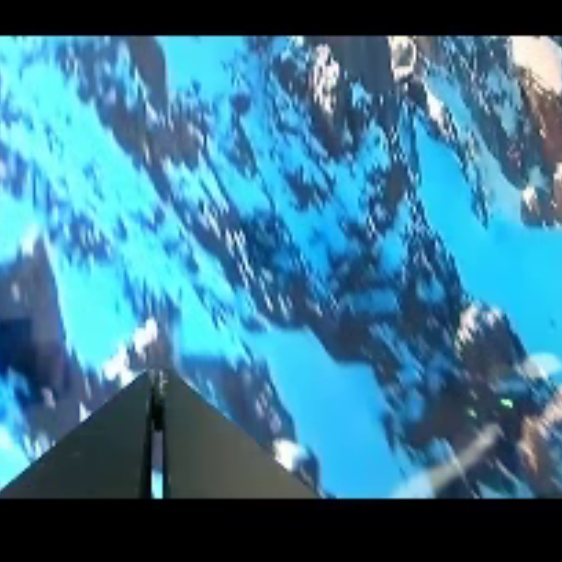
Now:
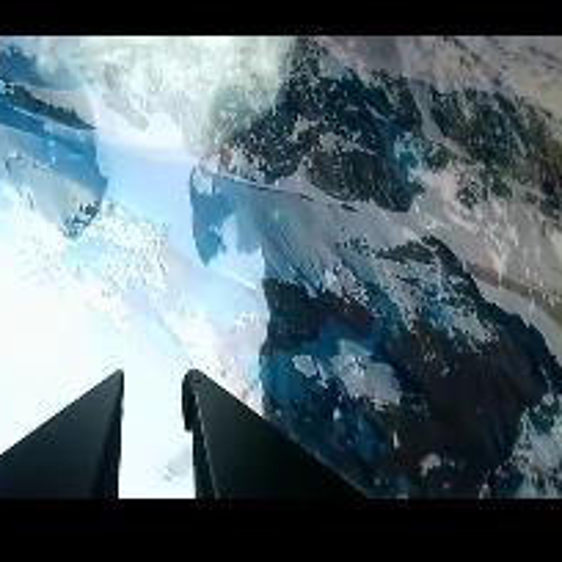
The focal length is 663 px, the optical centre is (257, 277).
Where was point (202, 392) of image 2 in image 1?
on the gripper
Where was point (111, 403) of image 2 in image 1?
on the gripper
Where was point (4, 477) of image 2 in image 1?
on the gripper
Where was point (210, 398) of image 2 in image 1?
on the gripper
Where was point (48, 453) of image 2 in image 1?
on the gripper
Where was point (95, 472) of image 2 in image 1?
on the gripper
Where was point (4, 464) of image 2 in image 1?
on the gripper
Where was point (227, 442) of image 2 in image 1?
on the gripper
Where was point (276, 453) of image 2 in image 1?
on the gripper
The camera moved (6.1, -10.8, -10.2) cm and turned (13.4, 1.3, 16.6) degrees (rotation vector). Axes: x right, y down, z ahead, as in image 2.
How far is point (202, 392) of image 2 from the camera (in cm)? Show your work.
In image 1: it moves with the camera, so can't triangulate
Depth ≈ 14.6 cm
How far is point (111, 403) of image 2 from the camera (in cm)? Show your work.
In image 1: it moves with the camera, so can't triangulate
Depth ≈ 13.8 cm
